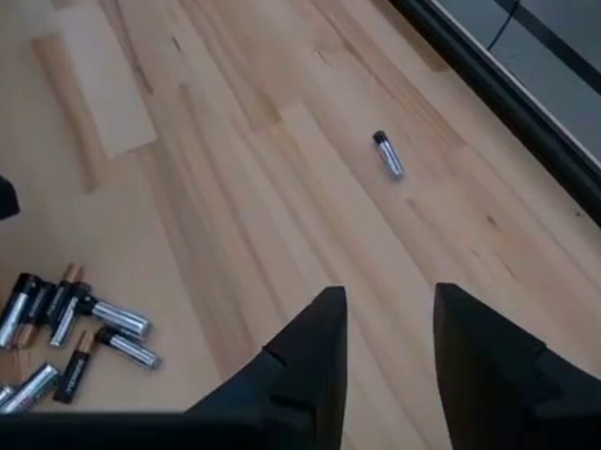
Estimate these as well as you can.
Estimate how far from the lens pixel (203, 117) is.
414 mm
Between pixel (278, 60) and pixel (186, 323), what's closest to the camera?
pixel (186, 323)
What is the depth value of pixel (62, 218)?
372 mm
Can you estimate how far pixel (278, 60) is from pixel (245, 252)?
192 mm
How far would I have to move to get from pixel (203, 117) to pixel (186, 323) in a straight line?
176 mm
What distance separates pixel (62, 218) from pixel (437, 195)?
273 mm
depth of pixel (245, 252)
348 mm
